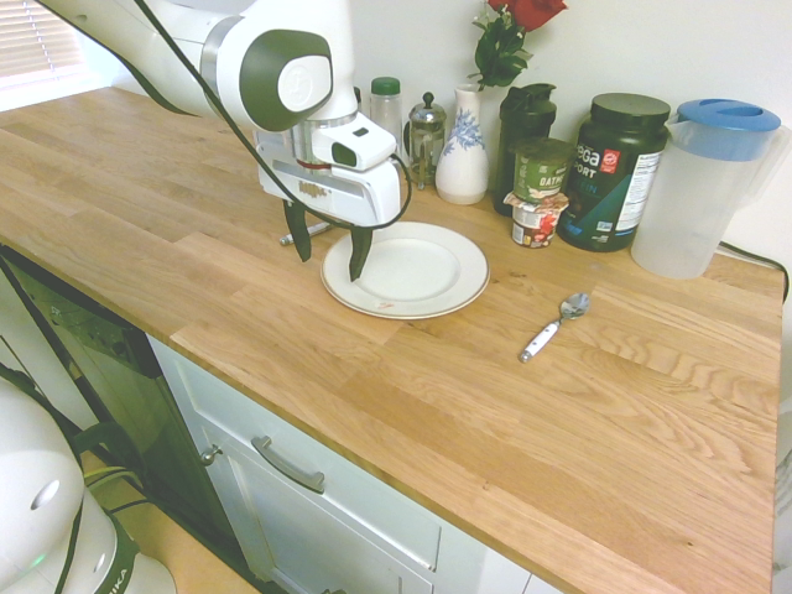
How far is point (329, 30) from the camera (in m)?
0.463
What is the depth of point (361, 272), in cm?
66.4
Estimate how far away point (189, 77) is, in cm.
43.2
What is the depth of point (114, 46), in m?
0.412
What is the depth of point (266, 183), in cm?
63.5
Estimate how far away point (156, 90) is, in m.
0.463
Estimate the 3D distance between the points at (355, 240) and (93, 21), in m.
0.330
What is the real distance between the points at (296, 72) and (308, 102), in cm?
3.0
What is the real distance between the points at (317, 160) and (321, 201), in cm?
6.8
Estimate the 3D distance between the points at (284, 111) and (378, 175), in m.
0.135
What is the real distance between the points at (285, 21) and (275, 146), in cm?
18.6
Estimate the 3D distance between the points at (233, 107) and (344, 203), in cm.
18.0
